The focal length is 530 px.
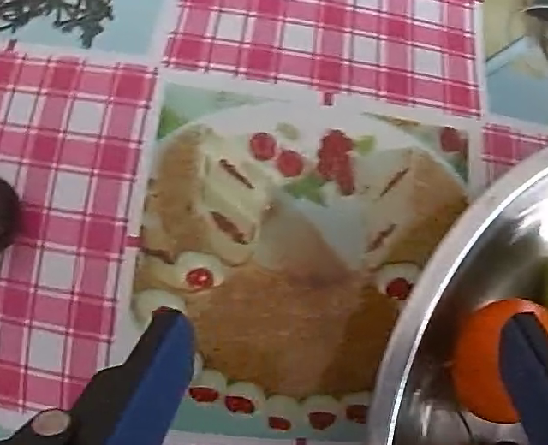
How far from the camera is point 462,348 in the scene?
150 mm

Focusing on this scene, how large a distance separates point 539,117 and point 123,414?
19.5 cm

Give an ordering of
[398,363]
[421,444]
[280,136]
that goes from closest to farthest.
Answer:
1. [398,363]
2. [421,444]
3. [280,136]

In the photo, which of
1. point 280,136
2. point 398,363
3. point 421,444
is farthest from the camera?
point 280,136

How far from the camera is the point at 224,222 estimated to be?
174mm

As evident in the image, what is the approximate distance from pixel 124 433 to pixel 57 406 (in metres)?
0.09

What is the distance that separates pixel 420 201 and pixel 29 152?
141mm

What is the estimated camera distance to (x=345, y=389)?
0.17m

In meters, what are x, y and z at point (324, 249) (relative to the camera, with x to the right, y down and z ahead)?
(0.017, 0.009, 0.176)

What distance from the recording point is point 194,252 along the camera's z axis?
171mm

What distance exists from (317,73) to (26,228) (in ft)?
0.39

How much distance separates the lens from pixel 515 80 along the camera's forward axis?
201 mm

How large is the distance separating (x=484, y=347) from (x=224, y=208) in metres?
0.09

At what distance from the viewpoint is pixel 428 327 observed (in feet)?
0.50

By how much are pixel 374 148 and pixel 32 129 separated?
124 millimetres

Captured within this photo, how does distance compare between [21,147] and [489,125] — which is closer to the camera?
[21,147]

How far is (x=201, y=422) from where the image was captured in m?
0.16

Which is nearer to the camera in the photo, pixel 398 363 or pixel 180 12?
pixel 398 363

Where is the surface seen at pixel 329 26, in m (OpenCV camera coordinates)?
(0.021, -0.077, 0.196)

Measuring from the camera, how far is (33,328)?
0.519 feet

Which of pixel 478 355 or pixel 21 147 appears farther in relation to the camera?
pixel 21 147

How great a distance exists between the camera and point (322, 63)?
191 mm

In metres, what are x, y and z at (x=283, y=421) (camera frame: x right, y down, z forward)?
(0.002, 0.064, 0.161)
